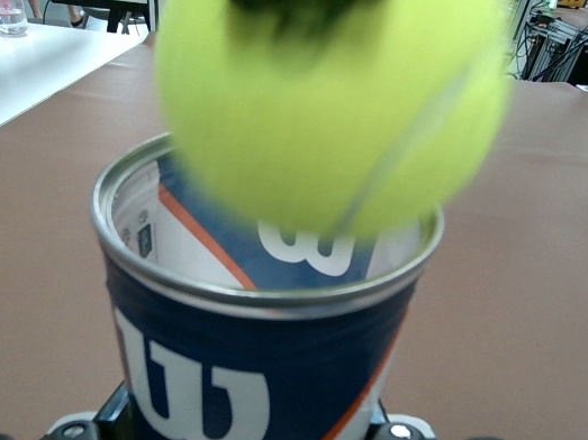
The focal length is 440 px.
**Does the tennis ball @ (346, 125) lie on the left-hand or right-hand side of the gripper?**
right

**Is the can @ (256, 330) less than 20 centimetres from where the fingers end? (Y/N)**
Y

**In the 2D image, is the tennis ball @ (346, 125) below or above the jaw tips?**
above

